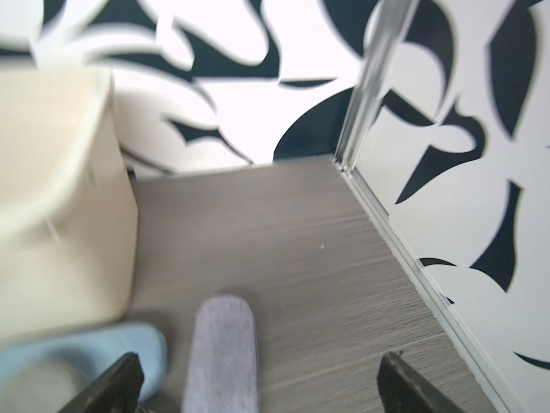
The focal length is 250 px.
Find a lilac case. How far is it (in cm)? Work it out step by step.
Location: (222, 363)
Endpoints: (188, 367), (258, 368)
Size in the image = √((258 − 188)² + (368 − 367)²) = 70 px
Physical size ≈ 6.1 cm
Distance = focal length × physical size ÷ size in the image = 250 × 6.1 ÷ 70 = 21.8 cm
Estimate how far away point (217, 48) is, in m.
0.357
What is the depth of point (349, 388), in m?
0.241
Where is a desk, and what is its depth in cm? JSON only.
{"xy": [287, 228], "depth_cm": 37.2}
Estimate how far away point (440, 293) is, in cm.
33.9
